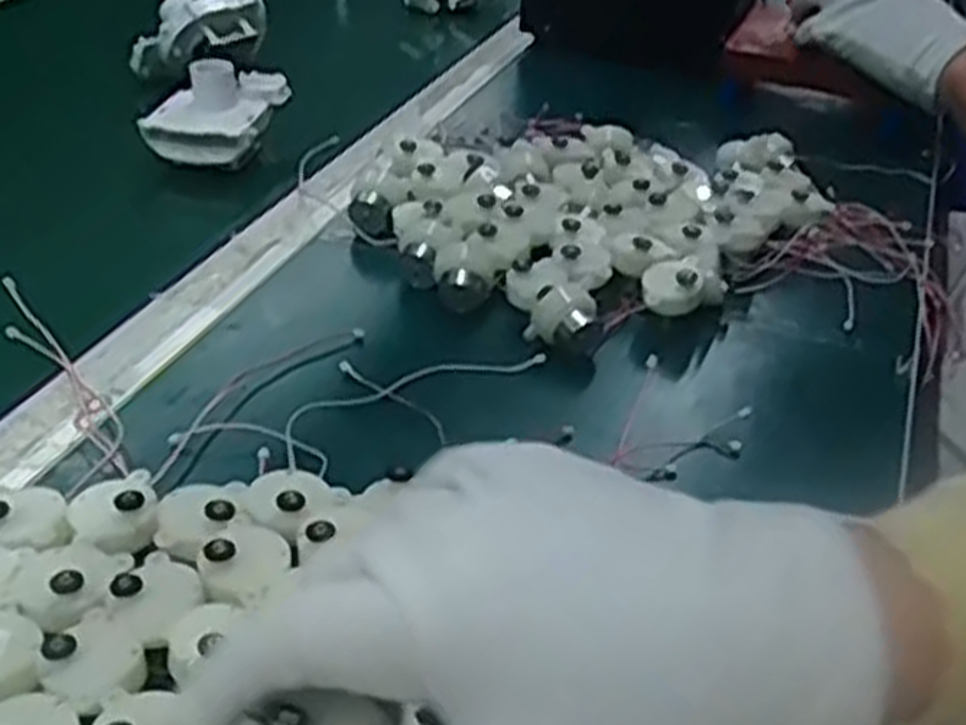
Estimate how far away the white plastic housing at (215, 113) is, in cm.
72.1
